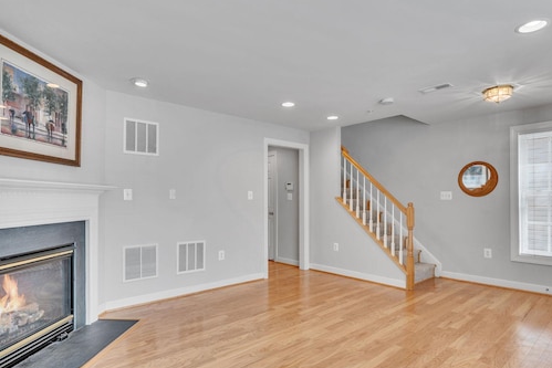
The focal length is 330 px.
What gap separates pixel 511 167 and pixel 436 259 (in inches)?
67.6

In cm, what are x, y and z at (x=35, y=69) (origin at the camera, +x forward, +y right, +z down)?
(259, -184, -88)

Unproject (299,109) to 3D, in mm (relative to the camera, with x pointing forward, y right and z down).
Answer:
(4361, 302, -955)

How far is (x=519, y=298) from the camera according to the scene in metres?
4.07

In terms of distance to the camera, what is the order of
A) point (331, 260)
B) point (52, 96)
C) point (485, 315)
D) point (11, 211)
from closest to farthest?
point (11, 211) → point (52, 96) → point (485, 315) → point (331, 260)

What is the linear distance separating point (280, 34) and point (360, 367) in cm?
244

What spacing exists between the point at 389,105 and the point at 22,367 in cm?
432

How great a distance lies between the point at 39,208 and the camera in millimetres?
2595

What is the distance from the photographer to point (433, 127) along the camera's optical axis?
5322mm

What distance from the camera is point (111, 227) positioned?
11.7ft

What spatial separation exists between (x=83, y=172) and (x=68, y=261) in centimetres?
84

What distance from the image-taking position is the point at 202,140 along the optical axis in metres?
4.36

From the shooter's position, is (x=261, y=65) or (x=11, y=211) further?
(x=261, y=65)

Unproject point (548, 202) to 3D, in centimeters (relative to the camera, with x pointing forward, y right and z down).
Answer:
(424, 346, 24)

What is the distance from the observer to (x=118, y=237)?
3.62m

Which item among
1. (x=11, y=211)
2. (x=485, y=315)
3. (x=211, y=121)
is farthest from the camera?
(x=211, y=121)

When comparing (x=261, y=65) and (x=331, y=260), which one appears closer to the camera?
(x=261, y=65)

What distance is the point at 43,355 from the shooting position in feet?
8.18

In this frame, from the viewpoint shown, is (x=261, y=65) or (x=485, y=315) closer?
(x=261, y=65)

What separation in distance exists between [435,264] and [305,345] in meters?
3.40

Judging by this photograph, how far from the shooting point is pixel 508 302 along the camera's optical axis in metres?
3.93

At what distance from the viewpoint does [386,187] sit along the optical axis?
5.91 metres

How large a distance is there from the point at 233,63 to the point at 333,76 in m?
0.96
